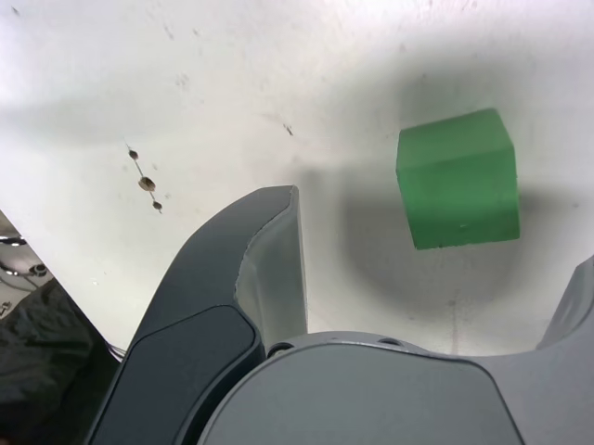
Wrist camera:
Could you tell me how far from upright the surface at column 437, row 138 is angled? 0 deg.
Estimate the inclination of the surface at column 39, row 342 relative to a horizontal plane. 81 deg.
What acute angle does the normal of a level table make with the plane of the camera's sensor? 51 deg.
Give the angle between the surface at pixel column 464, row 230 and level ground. 1 deg.
